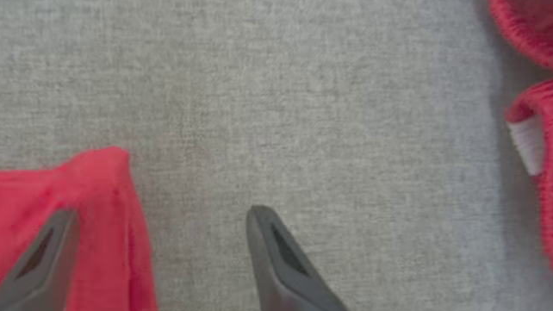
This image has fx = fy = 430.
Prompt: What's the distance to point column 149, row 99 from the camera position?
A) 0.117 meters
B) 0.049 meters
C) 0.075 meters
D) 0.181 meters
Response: A

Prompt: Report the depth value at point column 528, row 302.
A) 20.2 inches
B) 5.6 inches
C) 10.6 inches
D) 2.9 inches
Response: B

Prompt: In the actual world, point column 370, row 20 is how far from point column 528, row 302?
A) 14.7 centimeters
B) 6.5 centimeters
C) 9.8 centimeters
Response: C

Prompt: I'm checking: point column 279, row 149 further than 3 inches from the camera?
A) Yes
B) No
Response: A

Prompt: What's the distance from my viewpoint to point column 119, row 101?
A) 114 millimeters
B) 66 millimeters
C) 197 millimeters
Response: A

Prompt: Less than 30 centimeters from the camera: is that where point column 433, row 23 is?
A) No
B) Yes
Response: B

